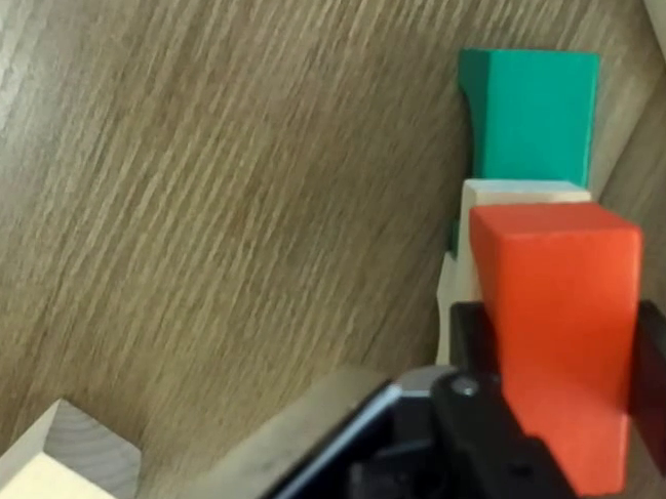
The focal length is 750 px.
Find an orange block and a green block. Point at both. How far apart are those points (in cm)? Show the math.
Orange block: pixel (555, 249), depth ≈ 15.3 cm
Green block: pixel (529, 88), depth ≈ 18.9 cm
Gap in the image plane ≈ 4.2 cm
Depth gap = 18.9 - 15.3 = 3.6 cm
Distance = √(gap in the image plane² + depth gap²) = √(4.2² + 3.6²) = 5.5 cm
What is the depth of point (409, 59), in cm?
21.0
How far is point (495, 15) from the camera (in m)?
0.212
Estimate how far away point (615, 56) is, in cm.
22.3
